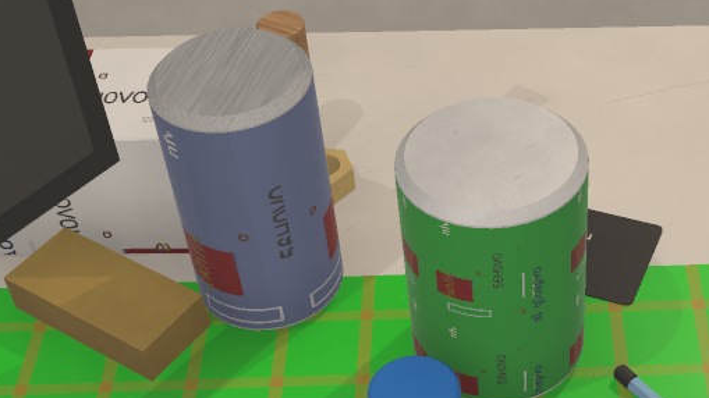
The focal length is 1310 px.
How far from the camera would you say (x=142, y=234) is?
2.038 feet

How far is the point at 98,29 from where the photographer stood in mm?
1043

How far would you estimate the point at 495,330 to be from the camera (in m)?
0.505

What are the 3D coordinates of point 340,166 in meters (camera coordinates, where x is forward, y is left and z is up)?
(0.643, 0.007, 0.016)

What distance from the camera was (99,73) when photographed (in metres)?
0.620

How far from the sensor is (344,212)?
25.12 inches

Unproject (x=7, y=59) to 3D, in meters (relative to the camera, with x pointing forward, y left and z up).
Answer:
(0.420, 0.108, 0.044)

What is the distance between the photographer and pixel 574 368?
54.5 centimetres

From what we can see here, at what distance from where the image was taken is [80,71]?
0.445 m

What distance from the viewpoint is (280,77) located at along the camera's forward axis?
0.519 meters

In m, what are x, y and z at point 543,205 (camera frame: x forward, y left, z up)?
(0.469, -0.068, -0.002)

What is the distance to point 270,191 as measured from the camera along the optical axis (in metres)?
0.528
